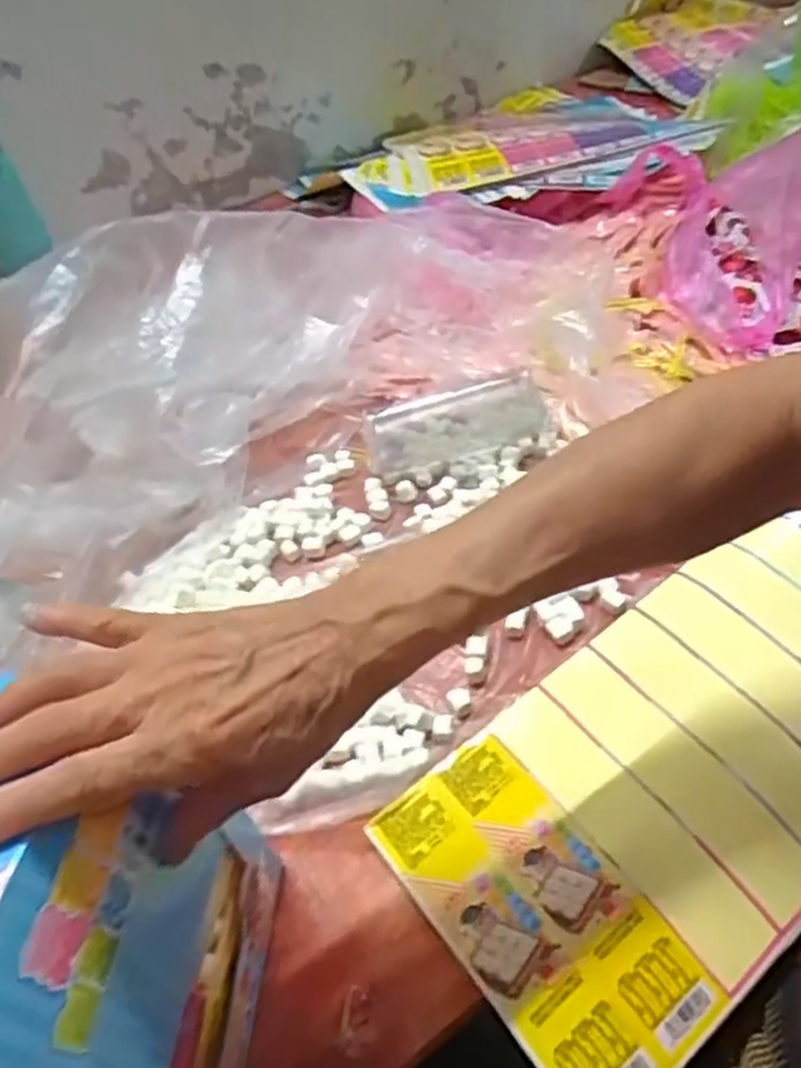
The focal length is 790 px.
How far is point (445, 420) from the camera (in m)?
0.623
